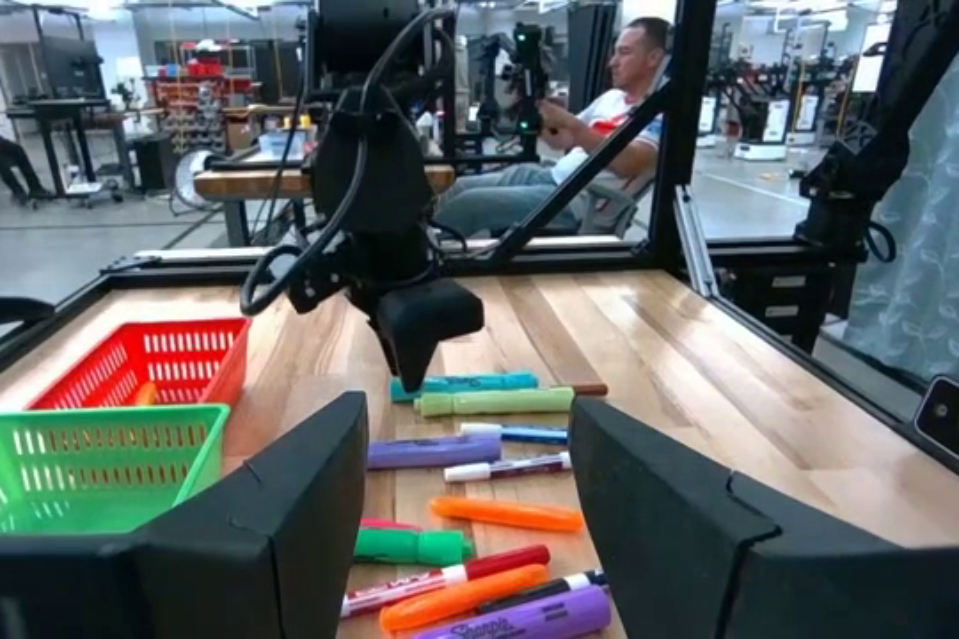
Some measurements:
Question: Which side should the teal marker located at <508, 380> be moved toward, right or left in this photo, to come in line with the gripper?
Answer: left

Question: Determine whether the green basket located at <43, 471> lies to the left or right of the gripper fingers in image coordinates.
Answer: left

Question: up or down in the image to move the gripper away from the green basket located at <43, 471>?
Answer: up

